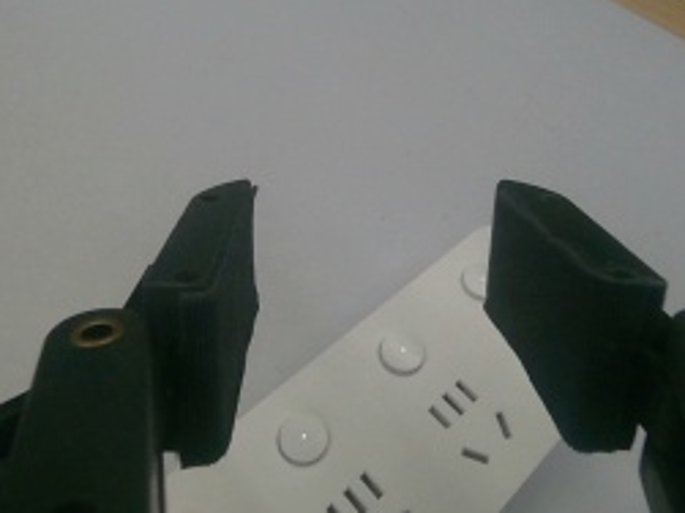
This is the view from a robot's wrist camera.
Before the grasp: does the round white switch button at pixel (301,437) fit within a 2.9 cm grip aperture? Write 1 for yes and 0 for no.
Answer:
1
